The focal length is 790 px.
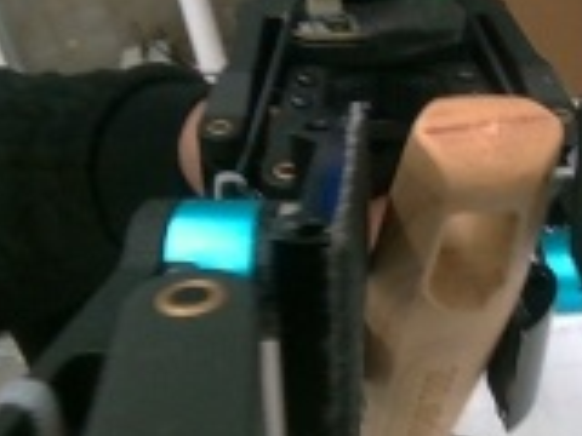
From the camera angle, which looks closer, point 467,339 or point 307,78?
point 467,339

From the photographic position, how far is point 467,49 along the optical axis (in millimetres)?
195

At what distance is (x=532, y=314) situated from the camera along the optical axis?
13.3 cm

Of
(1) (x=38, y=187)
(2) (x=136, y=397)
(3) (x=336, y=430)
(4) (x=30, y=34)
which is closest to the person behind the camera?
(2) (x=136, y=397)

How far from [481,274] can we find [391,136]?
0.091m

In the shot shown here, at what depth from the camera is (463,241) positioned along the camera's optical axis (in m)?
0.100

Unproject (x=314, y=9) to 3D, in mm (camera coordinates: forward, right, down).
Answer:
(197, 6, -53)

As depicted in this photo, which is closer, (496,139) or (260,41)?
(496,139)

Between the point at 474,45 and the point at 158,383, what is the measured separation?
0.513 ft

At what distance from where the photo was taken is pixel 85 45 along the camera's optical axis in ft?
8.711

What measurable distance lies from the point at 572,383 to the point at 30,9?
2.581 metres

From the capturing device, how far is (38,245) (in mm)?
372

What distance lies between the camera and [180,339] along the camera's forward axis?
6.4cm

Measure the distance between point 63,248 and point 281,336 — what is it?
30.6 centimetres

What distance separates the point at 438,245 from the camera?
0.097m

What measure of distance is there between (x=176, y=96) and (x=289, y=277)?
0.843ft

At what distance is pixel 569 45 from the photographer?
1.827 m

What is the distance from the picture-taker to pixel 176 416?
56 mm

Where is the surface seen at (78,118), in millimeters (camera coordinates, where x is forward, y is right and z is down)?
(351, -90, -44)

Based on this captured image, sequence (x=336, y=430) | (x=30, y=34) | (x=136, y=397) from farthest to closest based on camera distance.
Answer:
1. (x=30, y=34)
2. (x=336, y=430)
3. (x=136, y=397)

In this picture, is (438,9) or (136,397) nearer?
(136,397)

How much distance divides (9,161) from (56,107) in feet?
0.105

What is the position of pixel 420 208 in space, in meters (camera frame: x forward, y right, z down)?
(0.095, 0.016, -0.001)
